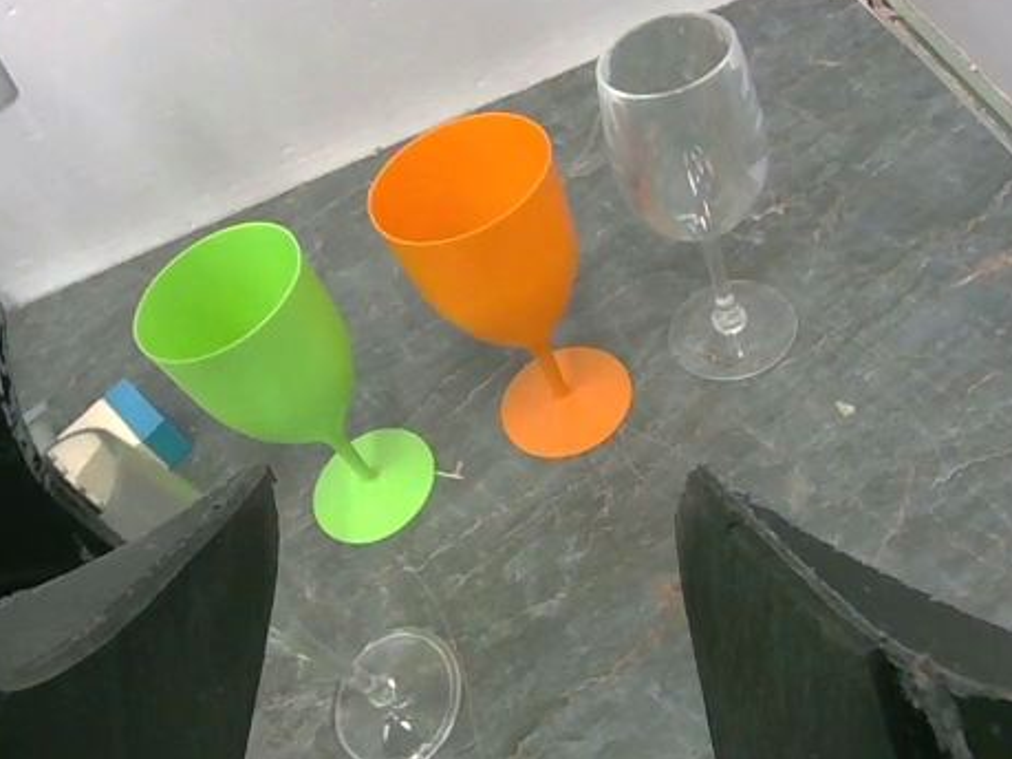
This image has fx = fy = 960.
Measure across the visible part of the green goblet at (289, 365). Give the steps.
Actual size ≈ 18.3 cm
Edge pixels: (178, 254), (424, 500)
Apparent size = √((424 - 178)² + (500 - 254)²) = 348 px
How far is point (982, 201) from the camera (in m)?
0.511
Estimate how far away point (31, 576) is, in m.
0.239
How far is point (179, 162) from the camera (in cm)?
76.5
